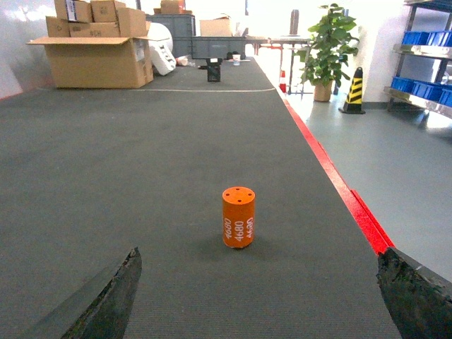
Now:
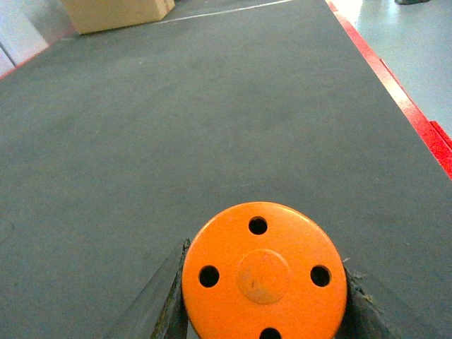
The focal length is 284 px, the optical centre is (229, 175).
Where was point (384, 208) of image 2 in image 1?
[310, 250]
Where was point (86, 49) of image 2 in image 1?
[61, 99]
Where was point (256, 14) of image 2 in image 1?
[222, 96]
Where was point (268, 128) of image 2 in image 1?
[221, 181]
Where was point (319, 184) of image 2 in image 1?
[258, 228]
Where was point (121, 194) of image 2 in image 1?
[71, 222]
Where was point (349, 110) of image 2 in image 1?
[290, 175]
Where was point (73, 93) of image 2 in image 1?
[40, 133]
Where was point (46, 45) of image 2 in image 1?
[21, 91]
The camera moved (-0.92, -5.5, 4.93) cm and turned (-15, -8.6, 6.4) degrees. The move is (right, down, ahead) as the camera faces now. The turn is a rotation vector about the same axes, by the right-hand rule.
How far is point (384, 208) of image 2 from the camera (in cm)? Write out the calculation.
In image 1: (310, 250)
Lens distortion: small
With the camera's turn undone = (310, 250) rotated by (15, 8.6, -6.4) degrees = (359, 164)
Parallax in y = 164 - 208 = -44 px
Pixels from centre = 164 - 175 = -11 px
Depth = (focal length × move down - pixels from centre × move ahead) / parallax = (284 × (-5.5) - (-11) × 4.93) / (-44) = (-1562 - (-54.23)) / (-44) = -1507.77 / (-44) = 34.3 cm
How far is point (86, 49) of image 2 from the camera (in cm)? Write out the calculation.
In image 1: (61, 99)
Lens distortion: small
With the camera's turn undone = (61, 99) rotated by (15, 8.6, -6.4) degrees = (90, 40)
Parallax in y = 40 - 49 = -9 px, too small to triangulate
Depth ≈ 122.3 cm
